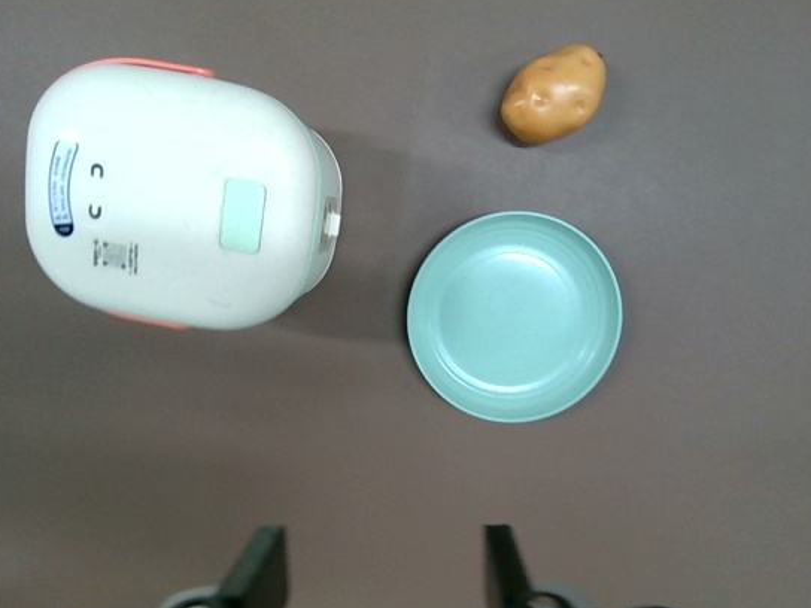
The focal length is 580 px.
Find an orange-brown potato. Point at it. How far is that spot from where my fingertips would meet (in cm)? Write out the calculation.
Where the fingertips would meet: at (389, 536), depth ~ 15.5 cm
Orange-brown potato: at (553, 96), depth ~ 46.2 cm
Forward = object depth - fingertip depth = 46.2 - 15.5 = 30.7 cm
Right of the fingertips ~ 11.3 cm
Down from the fingertips ~ -25.0 cm
Distance = sqrt(forward**2 + right**2 + down**2) = sqrt(30.7**2 + 11.3**2 + (-25.0)**2) = 41.2 cm
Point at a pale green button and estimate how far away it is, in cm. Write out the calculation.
Pixel: (245, 197)
Edges: (238, 250), (245, 181)
Size in the image = sqrt((245 - 238)**2 + (250 - 181)**2) = 69 px
Physical size ~ 4.3 cm
Depth = focal length * physical size / size in the image = 580 * 4.3 / 69 = 36.1 cm
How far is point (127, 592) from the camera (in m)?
0.632
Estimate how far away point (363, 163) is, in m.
0.529
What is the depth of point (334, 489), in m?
0.599
